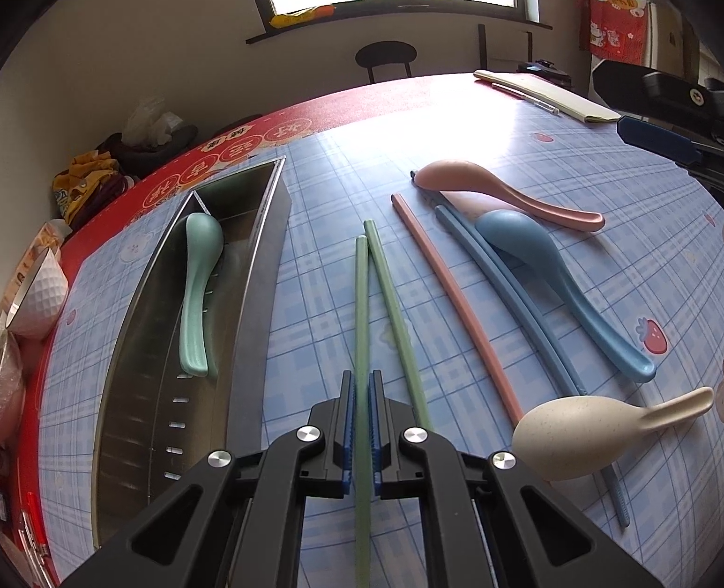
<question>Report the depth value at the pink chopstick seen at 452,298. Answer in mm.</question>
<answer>147</answer>
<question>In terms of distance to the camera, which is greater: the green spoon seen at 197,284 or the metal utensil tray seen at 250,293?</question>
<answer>green spoon</answer>
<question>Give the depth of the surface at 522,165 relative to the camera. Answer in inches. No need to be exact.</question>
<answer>9</answer>
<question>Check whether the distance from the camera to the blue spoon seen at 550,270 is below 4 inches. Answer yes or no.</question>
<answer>No</answer>
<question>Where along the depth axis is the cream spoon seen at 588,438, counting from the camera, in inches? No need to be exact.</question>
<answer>3</answer>
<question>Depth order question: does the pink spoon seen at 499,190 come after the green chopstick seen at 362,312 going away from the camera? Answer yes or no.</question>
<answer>Yes</answer>
